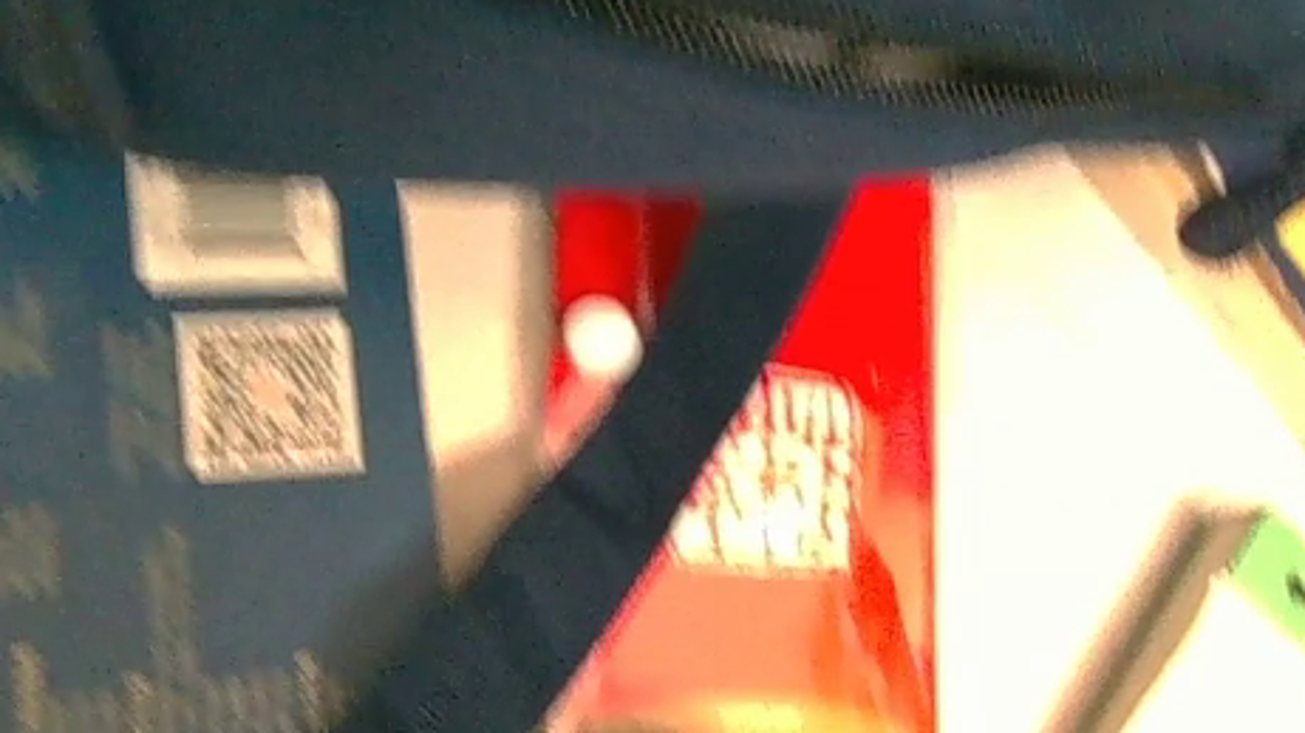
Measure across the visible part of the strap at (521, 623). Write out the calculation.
Actual size: about 2.3 cm
Opposite edges: (464, 580), (579, 667)
Apparent size = sqrt((579 - 464)^2 + (667 - 580)^2) = 144 px
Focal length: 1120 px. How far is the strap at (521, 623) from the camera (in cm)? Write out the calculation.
Depth = focal length * actual size / apparent size = 1120 * 2.3 / 144 = 17.9 cm
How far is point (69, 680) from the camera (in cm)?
15.5
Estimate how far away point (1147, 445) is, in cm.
24.2
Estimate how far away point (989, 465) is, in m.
0.227
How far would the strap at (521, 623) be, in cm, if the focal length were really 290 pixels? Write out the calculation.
Depth = focal length * actual size / apparent size = 290 * 2.3 / 144 = 4.6 cm
